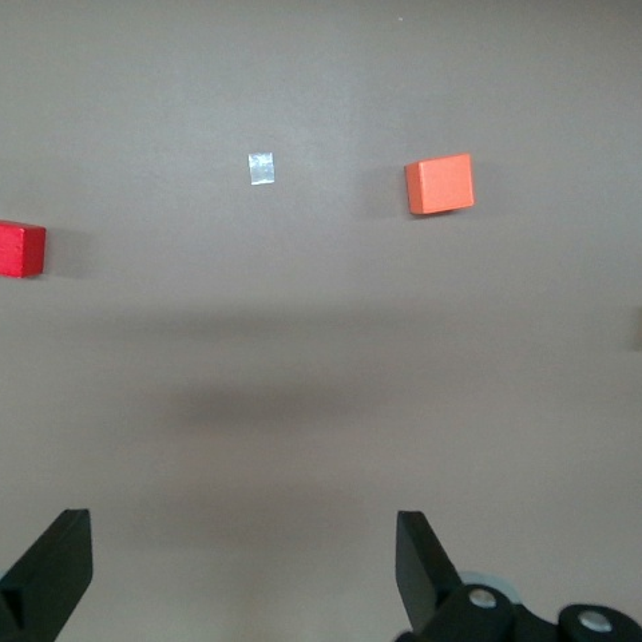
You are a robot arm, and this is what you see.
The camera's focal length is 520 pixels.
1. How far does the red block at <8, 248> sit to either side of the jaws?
25.0 centimeters to the left.
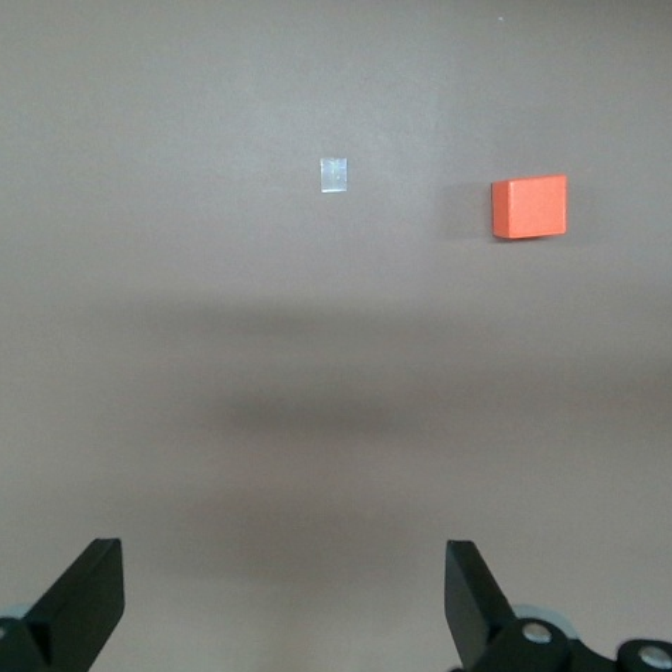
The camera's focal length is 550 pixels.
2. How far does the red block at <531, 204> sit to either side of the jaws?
19.1 centimeters to the right.
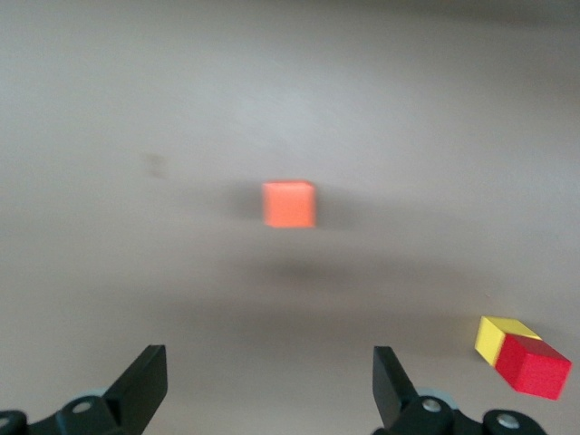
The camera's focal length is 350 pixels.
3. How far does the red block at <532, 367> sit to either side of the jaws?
27.5 centimeters to the right.
